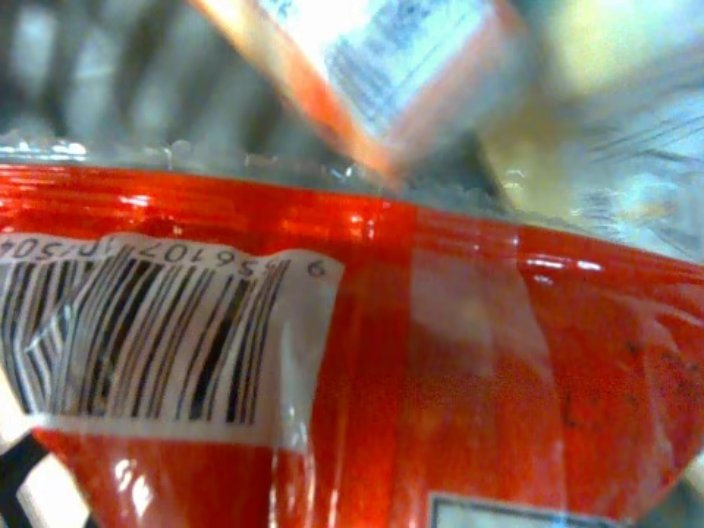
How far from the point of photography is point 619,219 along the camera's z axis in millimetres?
114

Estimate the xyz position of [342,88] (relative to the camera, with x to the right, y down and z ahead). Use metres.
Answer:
(-0.002, -0.041, 0.112)

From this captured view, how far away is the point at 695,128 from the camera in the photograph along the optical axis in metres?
0.107

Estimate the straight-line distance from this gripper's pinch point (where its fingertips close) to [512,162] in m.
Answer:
0.072

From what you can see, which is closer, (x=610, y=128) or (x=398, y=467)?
(x=398, y=467)

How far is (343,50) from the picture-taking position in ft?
0.360

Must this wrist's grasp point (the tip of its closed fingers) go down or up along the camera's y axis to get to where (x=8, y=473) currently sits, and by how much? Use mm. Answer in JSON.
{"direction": "down", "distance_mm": 19}

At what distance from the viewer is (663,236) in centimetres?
11.4

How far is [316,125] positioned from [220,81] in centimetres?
2.5

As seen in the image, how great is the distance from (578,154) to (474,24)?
1.51 inches

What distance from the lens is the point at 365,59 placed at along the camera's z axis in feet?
0.360

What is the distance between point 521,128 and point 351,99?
1.59 inches

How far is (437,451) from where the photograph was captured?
6.6 cm

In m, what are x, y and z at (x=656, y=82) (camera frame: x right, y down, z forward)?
(0.067, -0.040, 0.105)

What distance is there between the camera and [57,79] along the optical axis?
0.119 m

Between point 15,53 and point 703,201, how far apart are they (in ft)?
0.558

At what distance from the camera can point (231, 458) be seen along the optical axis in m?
0.066

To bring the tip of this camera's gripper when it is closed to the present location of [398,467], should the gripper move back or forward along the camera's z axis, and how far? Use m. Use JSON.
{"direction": "back", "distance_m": 0.031}

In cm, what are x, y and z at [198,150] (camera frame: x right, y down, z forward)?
(-3.9, -2.9, 12.1)

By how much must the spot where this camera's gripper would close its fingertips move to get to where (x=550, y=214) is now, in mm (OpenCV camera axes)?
(50, -46, 20)

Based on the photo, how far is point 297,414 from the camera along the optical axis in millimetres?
68

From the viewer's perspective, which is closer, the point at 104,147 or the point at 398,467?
the point at 398,467

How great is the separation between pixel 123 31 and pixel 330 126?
54 mm

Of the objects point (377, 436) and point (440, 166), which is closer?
point (377, 436)
